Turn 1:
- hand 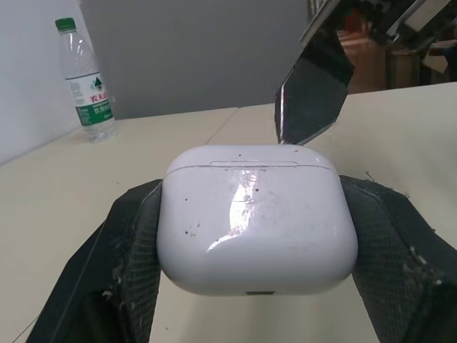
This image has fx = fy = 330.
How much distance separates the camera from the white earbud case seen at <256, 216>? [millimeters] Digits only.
79
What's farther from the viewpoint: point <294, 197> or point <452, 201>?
point <452, 201>
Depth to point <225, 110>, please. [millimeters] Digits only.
634
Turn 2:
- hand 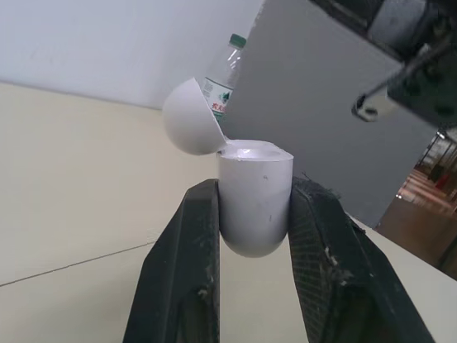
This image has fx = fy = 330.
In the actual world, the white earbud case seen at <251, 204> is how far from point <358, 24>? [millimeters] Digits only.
89
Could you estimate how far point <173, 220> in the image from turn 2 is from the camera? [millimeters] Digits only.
77
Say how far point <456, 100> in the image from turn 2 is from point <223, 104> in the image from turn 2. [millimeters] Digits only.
548
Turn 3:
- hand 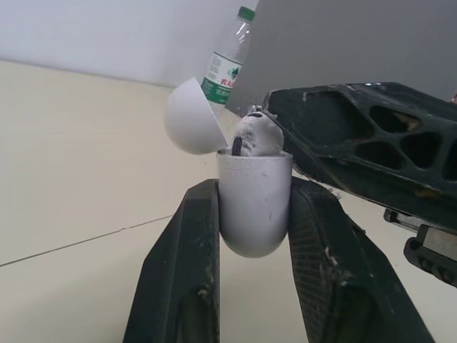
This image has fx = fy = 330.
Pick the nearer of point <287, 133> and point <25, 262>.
point <287, 133>
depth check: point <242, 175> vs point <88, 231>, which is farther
point <88, 231>
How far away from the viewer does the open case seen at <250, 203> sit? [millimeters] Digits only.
82
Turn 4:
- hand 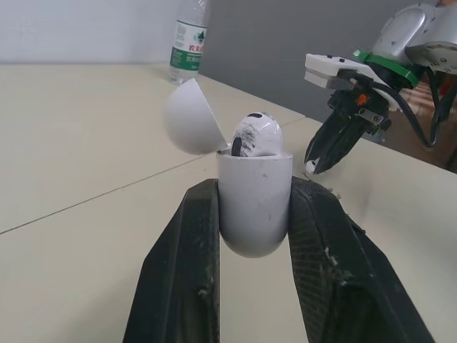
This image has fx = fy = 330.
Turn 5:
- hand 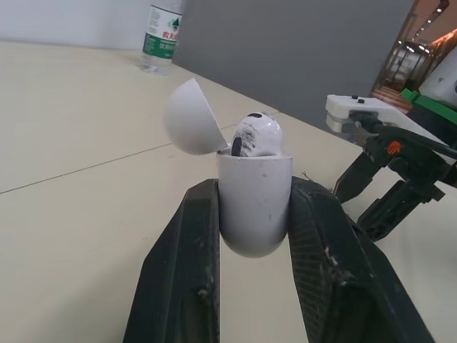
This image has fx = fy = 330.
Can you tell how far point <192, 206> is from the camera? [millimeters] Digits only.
77
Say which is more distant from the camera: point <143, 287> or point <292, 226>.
point <292, 226>
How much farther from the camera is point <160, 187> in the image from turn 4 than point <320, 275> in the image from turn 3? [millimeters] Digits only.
250
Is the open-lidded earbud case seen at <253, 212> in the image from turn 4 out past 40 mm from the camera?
yes
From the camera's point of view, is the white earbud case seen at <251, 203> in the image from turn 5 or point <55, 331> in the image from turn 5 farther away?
point <55, 331> in the image from turn 5
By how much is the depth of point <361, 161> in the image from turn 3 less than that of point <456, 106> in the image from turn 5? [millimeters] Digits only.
186
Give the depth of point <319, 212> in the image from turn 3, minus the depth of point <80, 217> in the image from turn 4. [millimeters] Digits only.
-185
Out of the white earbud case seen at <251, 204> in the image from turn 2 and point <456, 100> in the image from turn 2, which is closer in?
white earbud case seen at <251, 204> in the image from turn 2
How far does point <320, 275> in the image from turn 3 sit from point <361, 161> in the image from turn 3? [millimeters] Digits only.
26
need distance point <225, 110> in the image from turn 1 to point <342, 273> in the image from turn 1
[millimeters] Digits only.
575
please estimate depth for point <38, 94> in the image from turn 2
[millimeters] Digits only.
513
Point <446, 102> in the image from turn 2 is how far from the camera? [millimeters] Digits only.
109
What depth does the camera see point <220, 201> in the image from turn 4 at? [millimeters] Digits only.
88
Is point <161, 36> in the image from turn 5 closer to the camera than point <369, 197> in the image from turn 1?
no
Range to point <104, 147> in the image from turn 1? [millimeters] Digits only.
565
